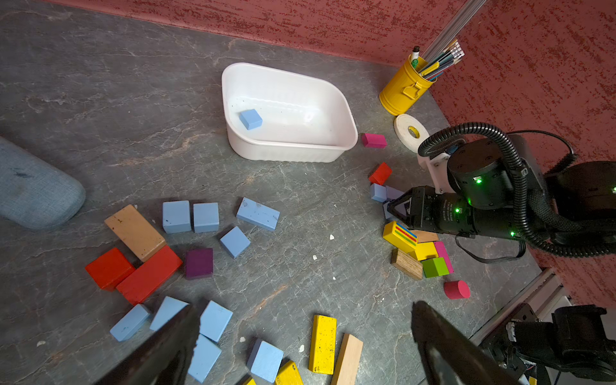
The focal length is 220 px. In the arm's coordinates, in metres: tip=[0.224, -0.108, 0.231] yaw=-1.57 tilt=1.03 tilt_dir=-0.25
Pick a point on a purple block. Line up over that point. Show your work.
Purple block: at (200, 258)
Spot straight below the gripper: (240, 319)
Gap right in the image ≈ -0.060 m
Gap up in the image ≈ 0.060 m
Image right, in the arm's axes = (cos(yaw), sin(yaw)) = (cos(-1.57), sin(-1.57)) = (0.001, -1.000)
Image up, in the arm's axes = (-sin(yaw), cos(yaw)) = (1.000, 0.001)
Move = gap right × image right + gap up × image up = -0.060 × (0.001, -1.000) + 0.060 × (1.000, 0.001) = (0.060, 0.060) m
New position = tip + move = (0.224, -0.108) + (0.060, 0.060) = (0.284, -0.048) m
Length of the move = √(0.060² + 0.060²) = 0.085 m
Lined up to begin with (within 0.02 m)? 0.085 ≥ 0.02, so no
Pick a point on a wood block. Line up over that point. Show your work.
Wood block: at (129, 225)
Spot straight below the gripper: (240, 319)
Gap right in the image ≈ -0.140 m
Gap up in the image ≈ 0.088 m
Image right, in the arm's axes = (cos(yaw), sin(yaw)) = (cos(-1.57), sin(-1.57)) = (0.001, -1.000)
Image up, in the arm's axes = (-sin(yaw), cos(yaw)) = (1.000, 0.001)
Move = gap right × image right + gap up × image up = -0.140 × (0.001, -1.000) + 0.088 × (1.000, 0.001) = (0.088, 0.140) m
New position = tip + move = (0.224, -0.108) + (0.088, 0.140) = (0.312, 0.032) m
Length of the move = √(0.088² + 0.140²) = 0.165 m
Lined up to begin with (within 0.02 m)? 0.165 ≥ 0.02, so no
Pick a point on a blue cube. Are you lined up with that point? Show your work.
Blue cube: at (204, 210)
Spot straight below the gripper: (240, 319)
Gap right in the image ≈ -0.067 m
Gap up in the image ≈ 0.118 m
Image right, in the arm's axes = (cos(yaw), sin(yaw)) = (cos(-1.57), sin(-1.57)) = (0.001, -1.000)
Image up, in the arm's axes = (-sin(yaw), cos(yaw)) = (1.000, 0.001)
Move = gap right × image right + gap up × image up = -0.067 × (0.001, -1.000) + 0.118 × (1.000, 0.001) = (0.118, 0.067) m
New position = tip + move = (0.224, -0.108) + (0.118, 0.067) = (0.342, -0.041) m
Length of the move = √(0.118² + 0.067²) = 0.136 m
Lined up (within 0.02 m)? 0.136 ≥ 0.02, so no
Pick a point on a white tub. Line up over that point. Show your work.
White tub: at (306, 131)
Spot straight below the gripper: (240, 319)
Gap right in the image ≈ 0.090 m
Gap up in the image ≈ 0.325 m
Image right, in the arm's axes = (cos(yaw), sin(yaw)) = (cos(-1.57), sin(-1.57)) = (0.001, -1.000)
Image up, in the arm's axes = (-sin(yaw), cos(yaw)) = (1.000, 0.001)
Move = gap right × image right + gap up × image up = 0.090 × (0.001, -1.000) + 0.325 × (1.000, 0.001) = (0.325, -0.090) m
New position = tip + move = (0.224, -0.108) + (0.325, -0.090) = (0.549, -0.198) m
Length of the move = √(0.325² + (-0.090)²) = 0.337 m
Lined up to begin with (within 0.02 m)? 0.337 ≥ 0.02, so no
